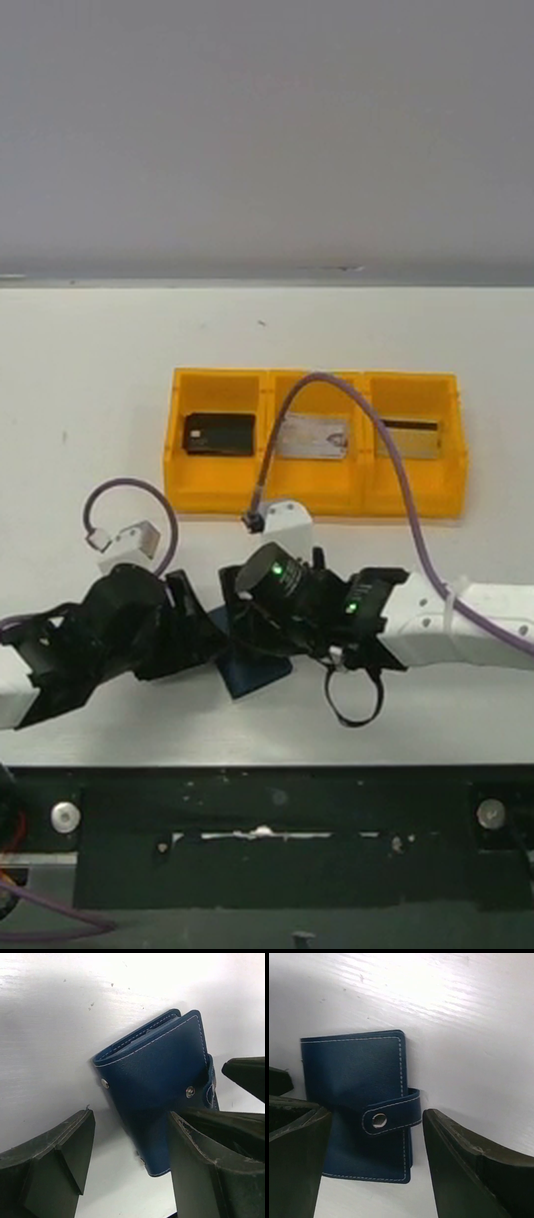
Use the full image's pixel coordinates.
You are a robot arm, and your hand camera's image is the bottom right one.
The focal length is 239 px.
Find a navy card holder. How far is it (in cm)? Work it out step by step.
Pixel: (362, 1085)
Edges: (356, 1034), (372, 1181)
Apparent size = √((372 - 356)² + (1181 - 1034)²) = 148 px
Physical size ≈ 10.6 cm
Distance = focal length × physical size / apparent size = 239 × 10.6 / 148 = 17.1 cm
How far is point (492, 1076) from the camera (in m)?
0.160
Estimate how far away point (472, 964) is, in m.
0.149
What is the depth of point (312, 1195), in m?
0.115
